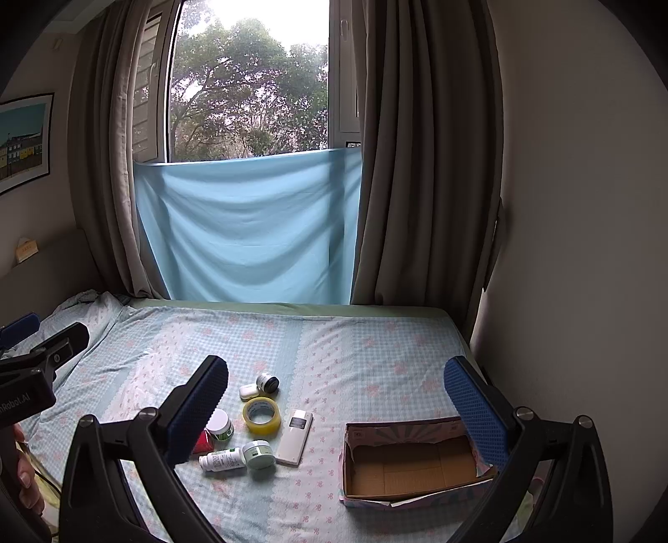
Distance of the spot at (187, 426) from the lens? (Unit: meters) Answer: About 0.069 meters
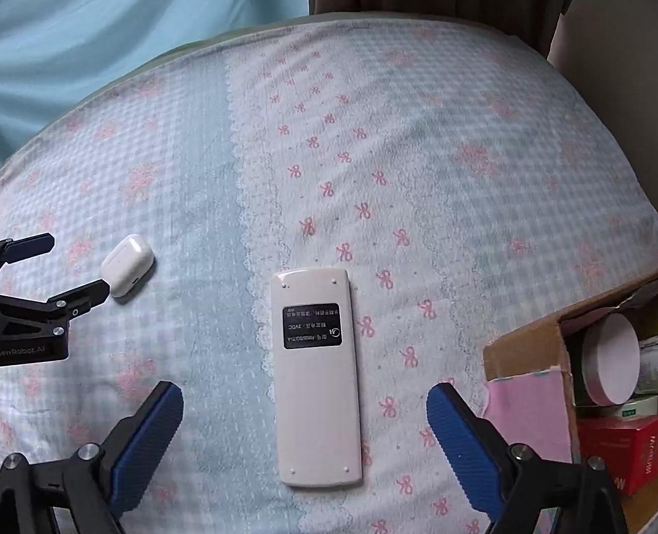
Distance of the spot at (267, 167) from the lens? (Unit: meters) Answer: About 0.281 meters
